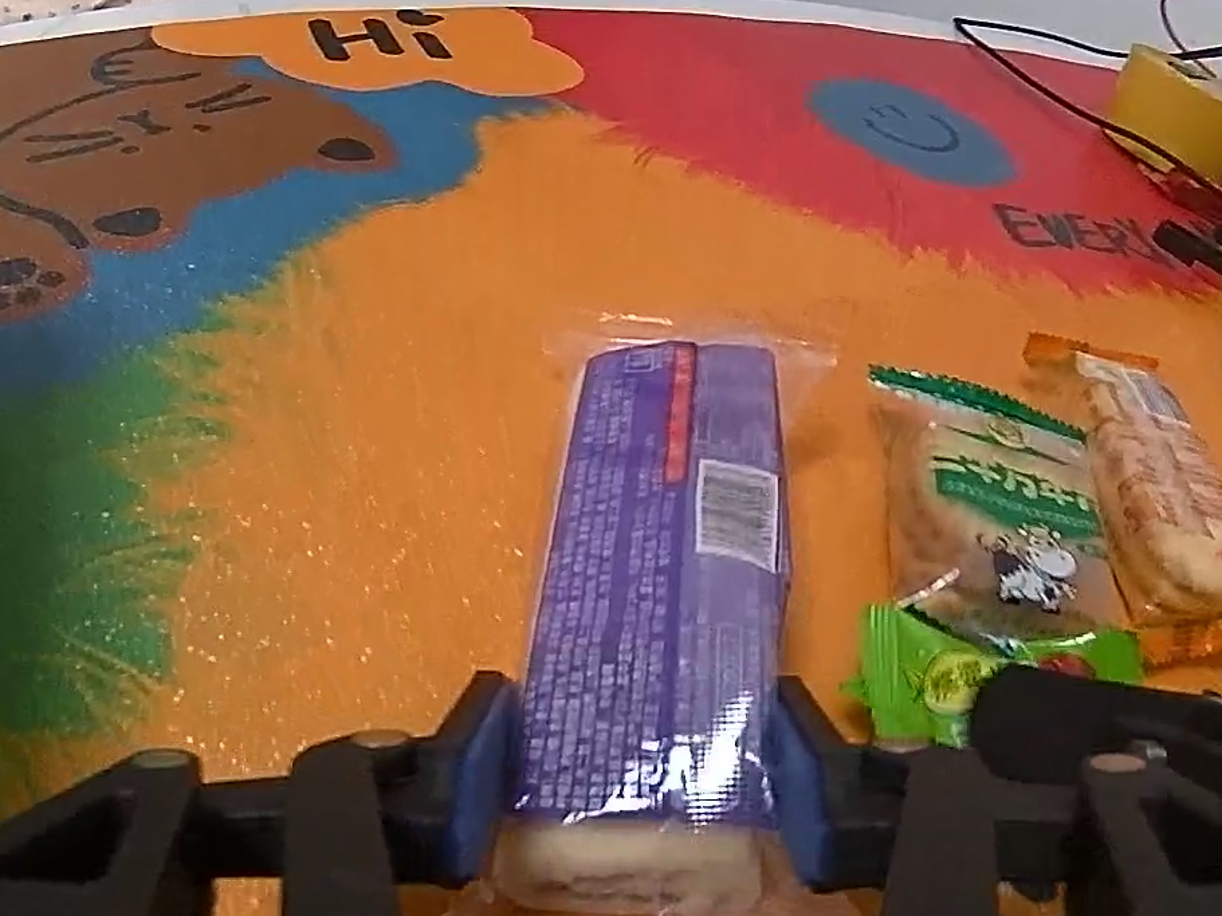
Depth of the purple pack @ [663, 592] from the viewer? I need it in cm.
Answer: 15.8 cm
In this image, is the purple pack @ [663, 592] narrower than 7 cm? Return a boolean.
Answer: True
